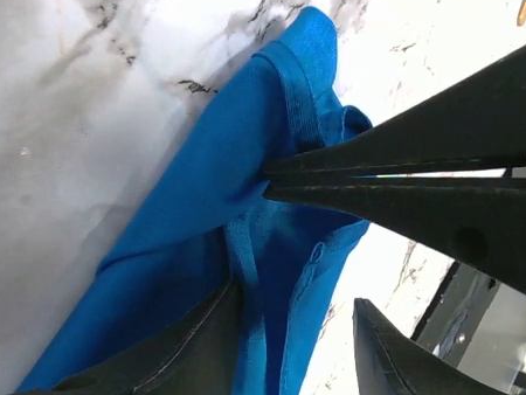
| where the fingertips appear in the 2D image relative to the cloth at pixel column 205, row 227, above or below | below |
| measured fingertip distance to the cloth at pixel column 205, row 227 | 4cm |
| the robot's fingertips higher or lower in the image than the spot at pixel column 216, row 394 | higher |
